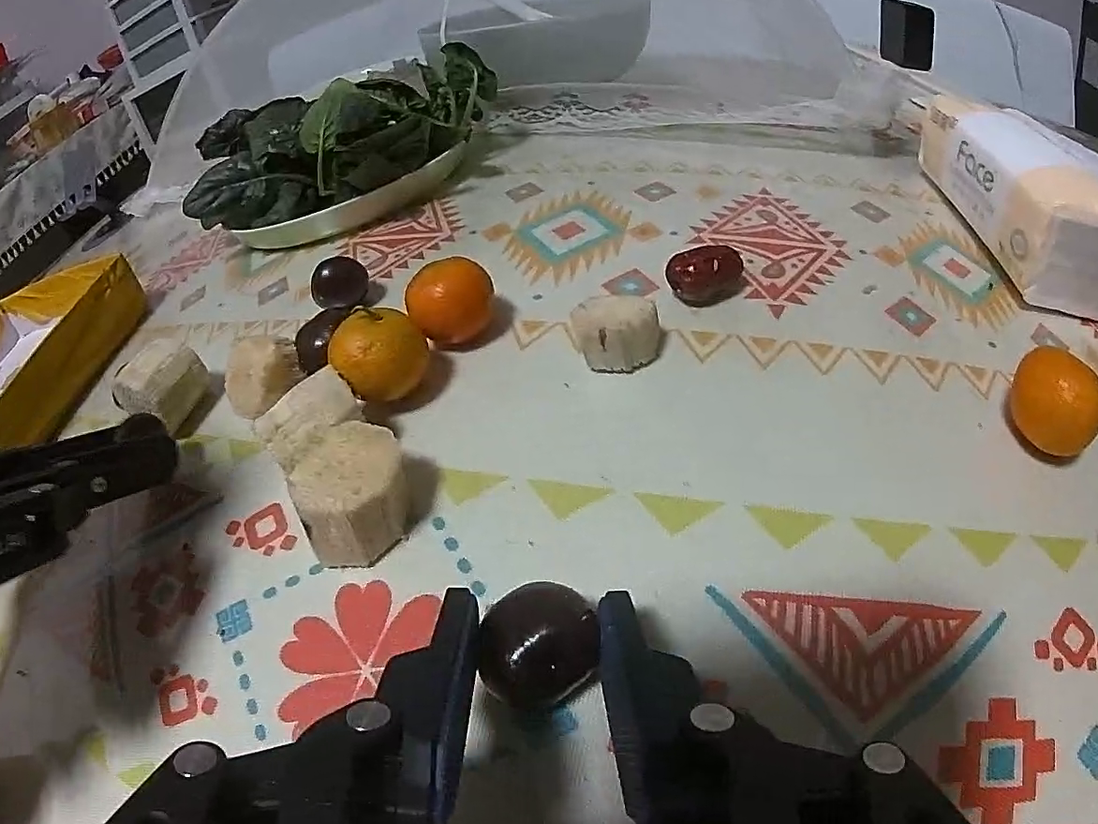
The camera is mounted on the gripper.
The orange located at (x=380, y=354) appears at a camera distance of 0.172 metres.
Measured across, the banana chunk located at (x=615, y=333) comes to 0.029 metres.
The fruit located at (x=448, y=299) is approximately 0.031 metres in width.
